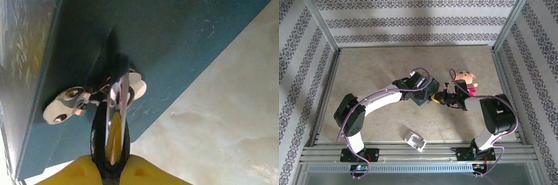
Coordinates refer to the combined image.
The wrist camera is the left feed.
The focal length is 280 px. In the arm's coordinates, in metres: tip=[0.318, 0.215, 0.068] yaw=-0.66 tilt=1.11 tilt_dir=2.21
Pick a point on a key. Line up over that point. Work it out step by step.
Key: pixel (119, 90)
Going straight down, the gripper lands at: (224, 139)
Error right in the image ≈ 0.010 m, ignoring height (the point only appears left of the landing spot because of the viewpoint)
Error up in the image ≈ 0.032 m
Image right, in the arm's axes = (cos(yaw), sin(yaw)) = (cos(-0.66), sin(-0.66)) = (0.790, -0.613)
Image up, in the arm's axes = (-sin(yaw), cos(yaw)) = (0.613, 0.790)
Move = error right · image right + error up · image up = 0.010 · (0.790, -0.613) + 0.032 · (0.613, 0.790) = (0.028, 0.019) m
Goal = tip + move = (0.318, 0.215) + (0.028, 0.019) = (0.346, 0.234) m
Length of the move = √(0.028² + 0.019²) = 0.034 m
Lined up to begin with (within 0.02 m)? 0.034 ≥ 0.02, so no
